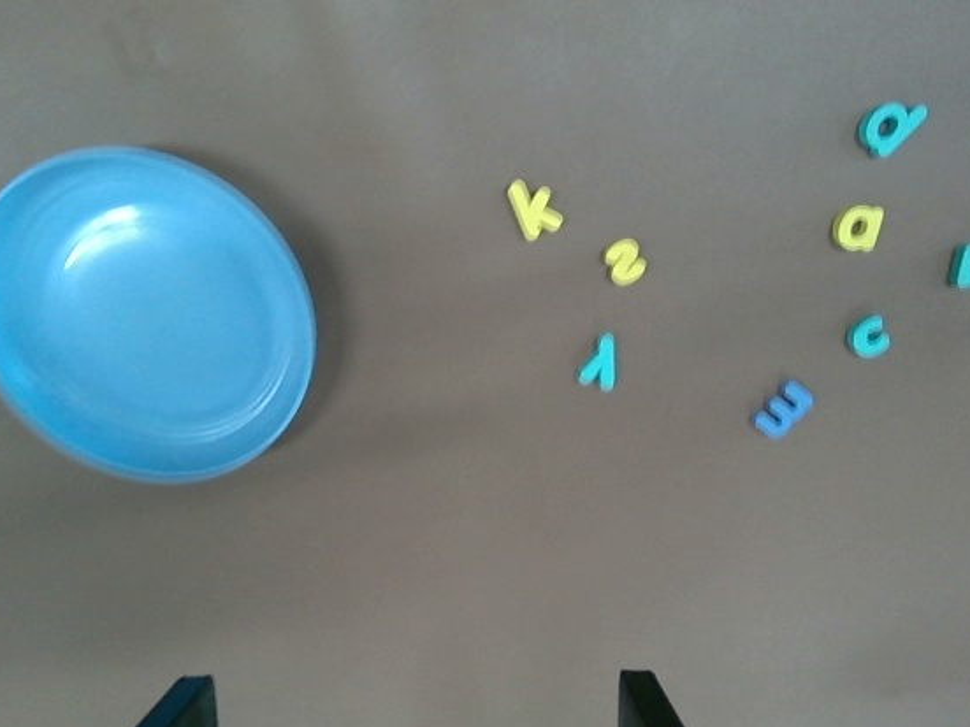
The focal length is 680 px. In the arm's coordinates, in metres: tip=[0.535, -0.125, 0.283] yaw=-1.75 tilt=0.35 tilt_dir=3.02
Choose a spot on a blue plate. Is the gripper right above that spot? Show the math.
Blue plate: at (139, 315)
Going straight down, the gripper lands at: (434, 331)
Offset right in the image ~ -0.177 m
Offset up in the image ~ 0.019 m
Image right, in the arm's axes = (cos(yaw), sin(yaw)) = (cos(-1.75), sin(-1.75)) = (-0.178, -0.984)
Image up, in the arm's axes = (-sin(yaw), cos(yaw)) = (0.984, -0.178)
Move = offset right * image right + offset up * image up = -0.177 * (-0.178, -0.984) + 0.019 * (0.984, -0.178) = (0.050, 0.171) m
New position = tip + move = (0.535, -0.125) + (0.050, 0.171) = (0.585, 0.046) m
Distance to move = sqrt(0.050**2 + 0.171**2) = 0.178 m
Lined up (within 0.02 m)? 0.178 >= 0.02, so no
